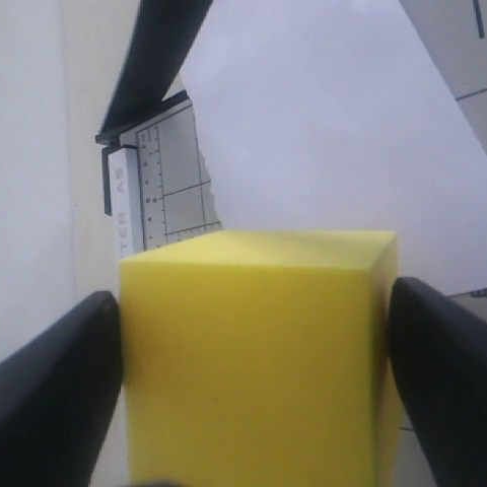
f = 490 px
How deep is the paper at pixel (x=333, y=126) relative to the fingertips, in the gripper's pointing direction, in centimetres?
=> 8.0
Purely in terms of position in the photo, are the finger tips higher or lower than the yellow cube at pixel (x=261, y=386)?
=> higher
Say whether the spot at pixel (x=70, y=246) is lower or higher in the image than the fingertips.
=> higher
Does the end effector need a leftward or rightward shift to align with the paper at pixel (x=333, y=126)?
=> right
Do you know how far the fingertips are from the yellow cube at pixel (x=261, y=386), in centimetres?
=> 1.9
